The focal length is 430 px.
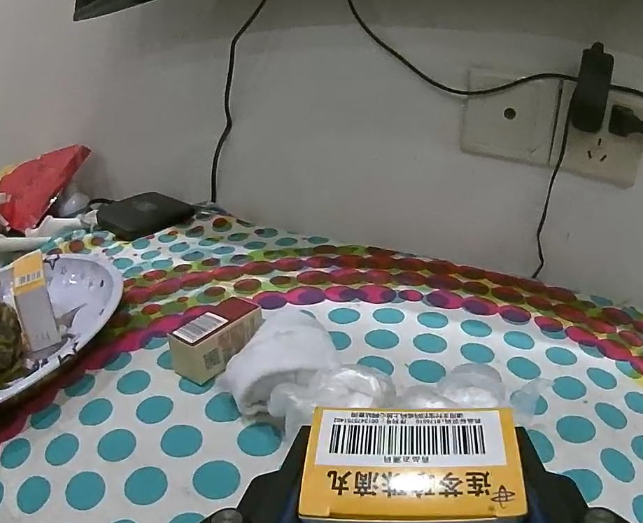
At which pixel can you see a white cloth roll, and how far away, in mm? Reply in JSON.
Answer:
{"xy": [281, 367], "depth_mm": 216}

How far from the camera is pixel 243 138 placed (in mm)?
512

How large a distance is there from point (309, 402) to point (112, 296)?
20.5cm

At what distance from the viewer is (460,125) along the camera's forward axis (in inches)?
15.28

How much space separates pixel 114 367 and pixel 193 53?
0.415 m

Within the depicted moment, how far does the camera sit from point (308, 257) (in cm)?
43.9

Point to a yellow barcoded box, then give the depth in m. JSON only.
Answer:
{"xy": [414, 468], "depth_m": 0.084}

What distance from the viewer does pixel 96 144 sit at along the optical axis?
0.652m

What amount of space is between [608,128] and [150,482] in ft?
1.419

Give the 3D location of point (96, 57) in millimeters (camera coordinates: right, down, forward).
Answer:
(-391, -349, 595)

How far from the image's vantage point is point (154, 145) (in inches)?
23.11

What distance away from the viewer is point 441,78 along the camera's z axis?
15.01 inches

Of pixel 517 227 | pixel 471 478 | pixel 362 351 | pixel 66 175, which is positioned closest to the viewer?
pixel 471 478

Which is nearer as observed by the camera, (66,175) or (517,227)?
(517,227)

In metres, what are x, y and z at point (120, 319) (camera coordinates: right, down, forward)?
(-0.171, 0.042, 0.334)

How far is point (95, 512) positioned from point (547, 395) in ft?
0.888

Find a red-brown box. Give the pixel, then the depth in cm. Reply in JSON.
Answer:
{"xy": [215, 342], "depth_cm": 25.9}

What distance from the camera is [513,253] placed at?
0.402 meters

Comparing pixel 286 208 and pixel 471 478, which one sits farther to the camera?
pixel 286 208

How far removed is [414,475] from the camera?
0.083 meters
